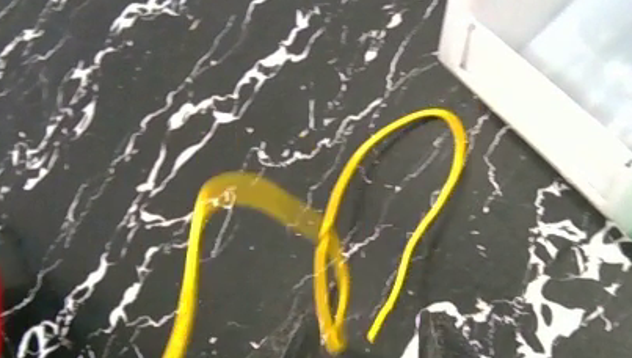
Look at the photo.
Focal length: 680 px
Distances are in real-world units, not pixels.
Say how far the spot at <405, 294> is from the spot at <380, 341>.
2.5 centimetres.
So how far away from us is the spot at <363, 333> in this picture?
31.5 centimetres.
Figure out whether the spot at <212, 156> or the spot at <508, 98> is nearer the camera.
The spot at <508, 98>.
How much distance separates the camera from the spot at <256, 206>?
37.8 centimetres.
What distance is the spot at <279, 269> from the camera at?
35.5 centimetres.
Work out how far the spot at <380, 341> is from the camera's viewpoint.
30.9 centimetres.
